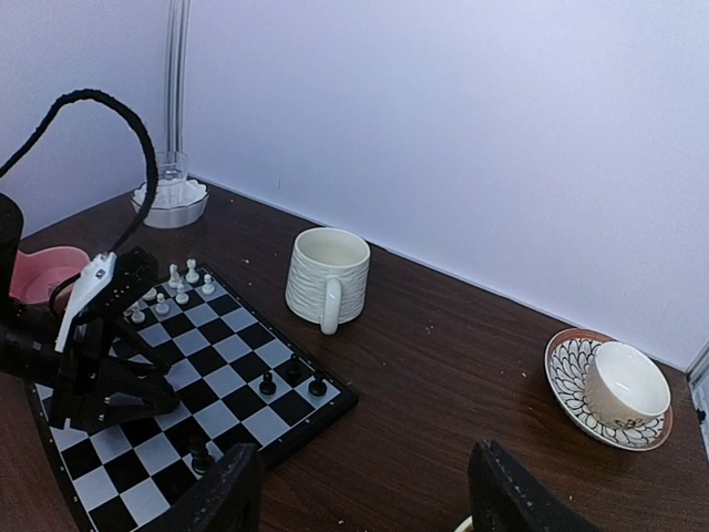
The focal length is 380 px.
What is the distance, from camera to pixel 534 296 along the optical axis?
58.3 cm

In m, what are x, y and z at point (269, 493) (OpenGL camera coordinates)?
(-0.074, -0.189, -0.262)

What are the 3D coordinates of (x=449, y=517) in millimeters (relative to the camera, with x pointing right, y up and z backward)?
(77, -219, -267)

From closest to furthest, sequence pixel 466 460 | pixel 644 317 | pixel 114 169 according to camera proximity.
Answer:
pixel 466 460 < pixel 644 317 < pixel 114 169

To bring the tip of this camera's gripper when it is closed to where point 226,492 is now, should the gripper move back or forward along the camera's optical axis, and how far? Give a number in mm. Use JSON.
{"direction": "back", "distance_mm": 24}

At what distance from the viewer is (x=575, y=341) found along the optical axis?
1.502ft

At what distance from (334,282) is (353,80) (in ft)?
1.183

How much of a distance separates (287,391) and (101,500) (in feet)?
0.655

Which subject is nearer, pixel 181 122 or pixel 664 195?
pixel 664 195

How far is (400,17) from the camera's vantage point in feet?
1.613

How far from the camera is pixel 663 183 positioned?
42.1 centimetres

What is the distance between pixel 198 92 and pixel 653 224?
893mm

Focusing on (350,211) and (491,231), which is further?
(350,211)

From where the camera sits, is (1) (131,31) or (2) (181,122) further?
(2) (181,122)

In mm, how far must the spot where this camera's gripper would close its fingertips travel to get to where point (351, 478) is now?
237

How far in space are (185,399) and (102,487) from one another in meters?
0.115

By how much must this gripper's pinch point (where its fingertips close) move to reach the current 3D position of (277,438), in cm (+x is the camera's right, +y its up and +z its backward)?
(-7.2, -9.6, -20.1)

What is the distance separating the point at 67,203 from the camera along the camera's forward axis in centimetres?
58.1

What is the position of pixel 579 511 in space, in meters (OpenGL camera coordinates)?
(0.217, -0.245, -0.270)

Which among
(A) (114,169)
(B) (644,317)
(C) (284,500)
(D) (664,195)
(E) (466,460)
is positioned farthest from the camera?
(A) (114,169)

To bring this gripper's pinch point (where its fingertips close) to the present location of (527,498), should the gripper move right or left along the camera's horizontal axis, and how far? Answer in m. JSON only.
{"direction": "right", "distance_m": 0.033}

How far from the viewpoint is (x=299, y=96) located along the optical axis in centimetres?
62.0

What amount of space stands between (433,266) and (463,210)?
0.116m

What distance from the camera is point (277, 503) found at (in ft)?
0.841

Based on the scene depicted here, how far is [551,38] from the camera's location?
416 millimetres

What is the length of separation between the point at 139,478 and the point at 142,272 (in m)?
0.167

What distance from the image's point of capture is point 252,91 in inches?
25.76
